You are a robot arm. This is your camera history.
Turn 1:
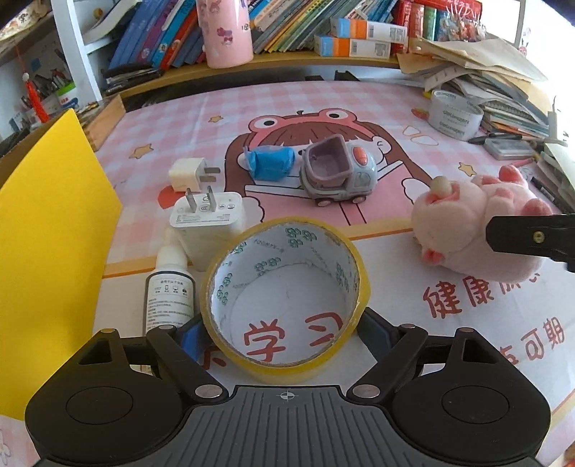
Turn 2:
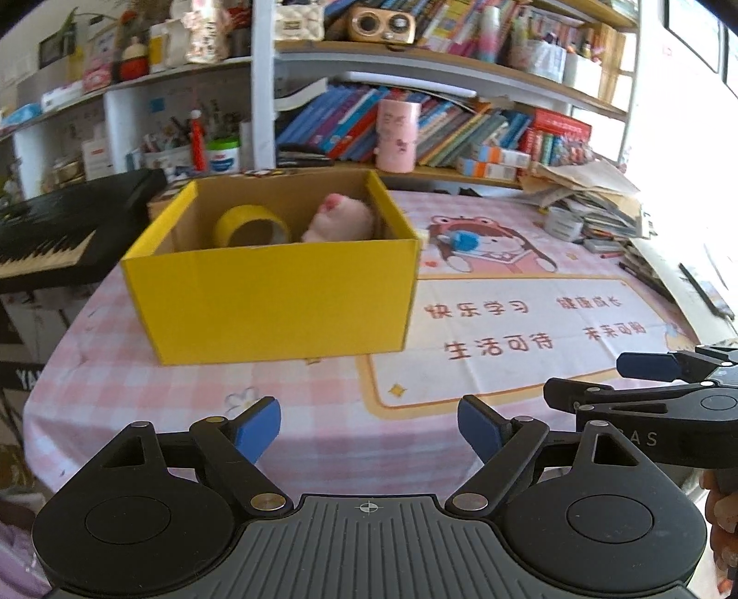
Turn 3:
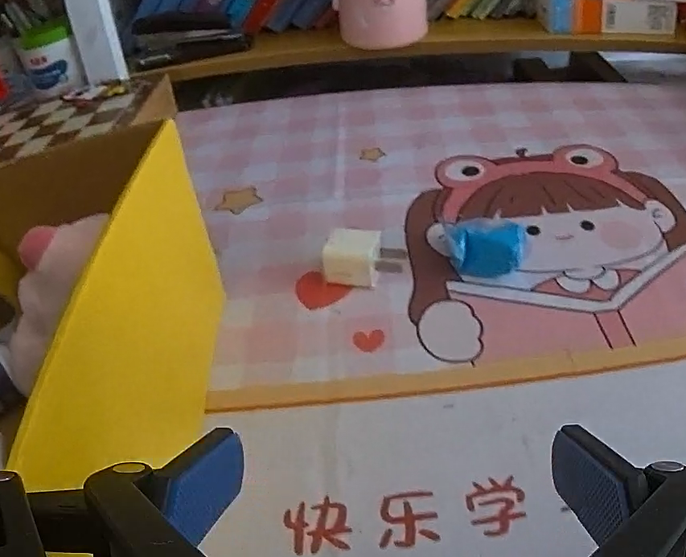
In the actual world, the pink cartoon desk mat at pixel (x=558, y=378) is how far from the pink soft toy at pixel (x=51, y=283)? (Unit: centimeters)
Around 23.8 centimeters.
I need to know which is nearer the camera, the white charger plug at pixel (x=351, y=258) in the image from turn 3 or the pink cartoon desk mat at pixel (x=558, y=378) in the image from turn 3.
The pink cartoon desk mat.
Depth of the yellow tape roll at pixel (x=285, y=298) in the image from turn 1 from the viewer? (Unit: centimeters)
Around 17.0 centimeters.
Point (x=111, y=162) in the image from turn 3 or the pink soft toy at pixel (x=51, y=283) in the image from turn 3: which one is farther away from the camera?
Point (x=111, y=162) in the image from turn 3.
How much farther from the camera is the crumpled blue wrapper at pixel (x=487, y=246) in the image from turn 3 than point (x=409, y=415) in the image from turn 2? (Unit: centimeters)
5.5 centimeters.
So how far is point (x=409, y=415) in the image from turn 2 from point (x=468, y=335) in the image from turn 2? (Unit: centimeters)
Around 12.6 centimeters.
